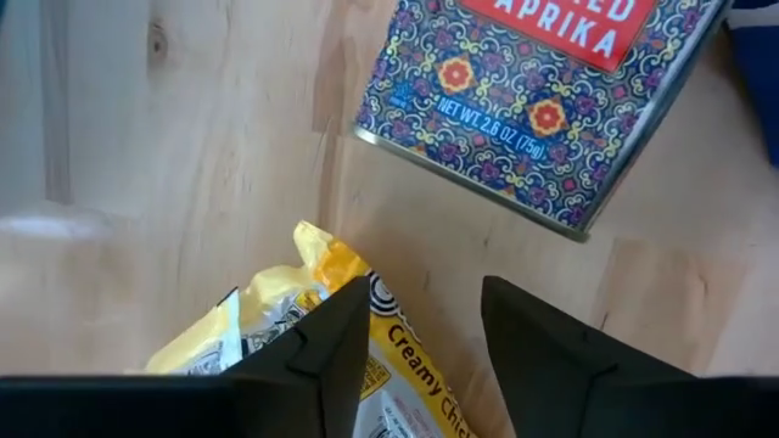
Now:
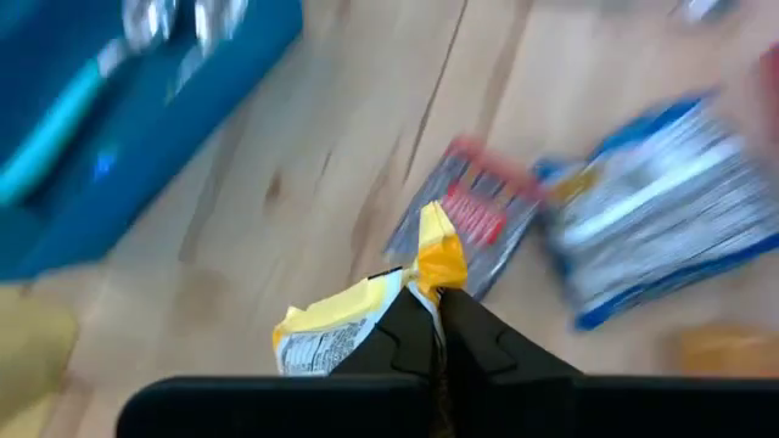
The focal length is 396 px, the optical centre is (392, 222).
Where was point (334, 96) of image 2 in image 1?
out of view
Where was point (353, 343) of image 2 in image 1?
moved
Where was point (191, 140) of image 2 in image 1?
out of view
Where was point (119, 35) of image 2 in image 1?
out of view
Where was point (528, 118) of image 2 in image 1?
out of view
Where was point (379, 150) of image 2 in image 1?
out of view
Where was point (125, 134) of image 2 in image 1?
out of view
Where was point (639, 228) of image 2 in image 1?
out of view
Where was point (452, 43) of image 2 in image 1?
out of view
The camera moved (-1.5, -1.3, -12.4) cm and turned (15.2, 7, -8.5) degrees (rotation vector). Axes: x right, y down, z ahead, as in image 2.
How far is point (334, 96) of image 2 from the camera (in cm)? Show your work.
Same point in image 1: out of view, so can't triangulate
Depth ≈ 27.3 cm
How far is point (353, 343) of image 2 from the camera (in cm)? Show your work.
Same point in image 1: it moved, so can't triangulate
Depth ≈ 10.1 cm
